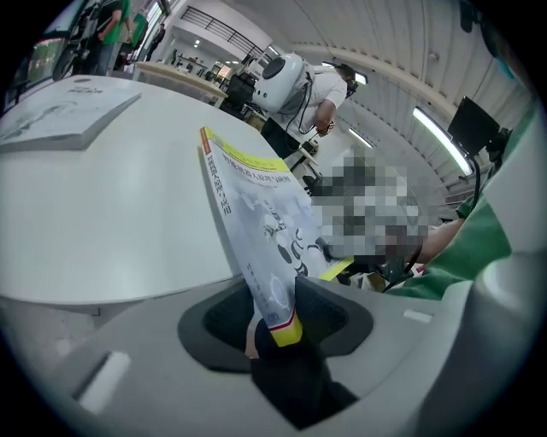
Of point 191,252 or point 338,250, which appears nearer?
point 191,252

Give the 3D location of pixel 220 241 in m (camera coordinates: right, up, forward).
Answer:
(-0.048, -0.024, 0.116)

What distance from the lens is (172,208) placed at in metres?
0.100

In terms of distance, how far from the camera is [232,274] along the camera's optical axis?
10.6 cm

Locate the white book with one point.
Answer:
(59, 110)

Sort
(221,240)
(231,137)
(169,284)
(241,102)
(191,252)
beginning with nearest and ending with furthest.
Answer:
(169,284), (191,252), (221,240), (231,137), (241,102)

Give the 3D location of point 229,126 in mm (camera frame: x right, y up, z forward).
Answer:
(-129, 279, 342)

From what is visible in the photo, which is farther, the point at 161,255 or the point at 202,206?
the point at 202,206

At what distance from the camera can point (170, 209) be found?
0.099 meters

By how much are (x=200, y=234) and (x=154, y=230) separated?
0.128 feet

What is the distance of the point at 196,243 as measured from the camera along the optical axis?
0.099 metres

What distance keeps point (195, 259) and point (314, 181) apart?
2.170 metres

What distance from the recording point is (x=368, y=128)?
3.245 meters

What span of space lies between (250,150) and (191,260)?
313 mm

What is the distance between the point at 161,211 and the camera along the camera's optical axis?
92 mm

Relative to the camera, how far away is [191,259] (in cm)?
8.9

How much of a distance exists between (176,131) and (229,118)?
32.4 centimetres

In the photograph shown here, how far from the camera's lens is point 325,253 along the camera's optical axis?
179 millimetres
